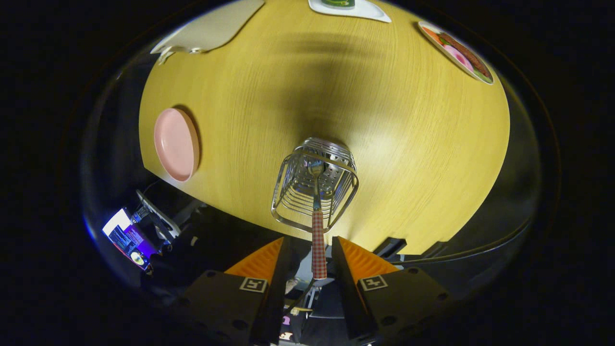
Input: Give the depth of the spot at (224, 135) relative to the camera. (in inches)
Output: 9.7 inches
Input: camera to the spot at (270, 204) distance pls
(in inches)
Output: 11.9 inches
Input: How distant is the spot at (426, 115) from the spot at (270, 204) in inches?
Output: 12.7 inches
Input: How far does the spot at (383, 208) lie from the point of view of this shot in inches?
Output: 9.8 inches
Input: The spot at (426, 115) is less than 14 inches from camera, true? Answer yes or no.
Output: Yes
Input: What's the front-to-back distance from the spot at (392, 157) to the spot at (354, 218), relative to the camera in inches?
Output: 2.9 inches
